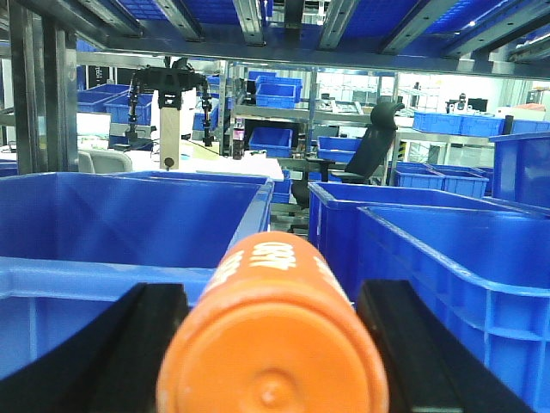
Prompt: Which one is farther, camera-wise: the surface at x=438, y=274 or the orange cylindrical capacitor at x=279, y=285?
Response: The surface at x=438, y=274.

Prompt: From the camera's point of view, is the surface at x=526, y=162 or the surface at x=161, y=363 farther away?
Response: The surface at x=526, y=162.

Prompt: Depth-wise, the surface at x=122, y=292 or the surface at x=231, y=282: which comes first?
Response: The surface at x=231, y=282.

Prompt: Determine whether the surface at x=149, y=190 is positioned farther from the camera than the surface at x=394, y=324.
Response: Yes.

Prompt: Report the point-to-point distance between the surface at x=161, y=363 and the orange cylindrical capacitor at x=279, y=285. In mm, please.
Response: 28 mm.

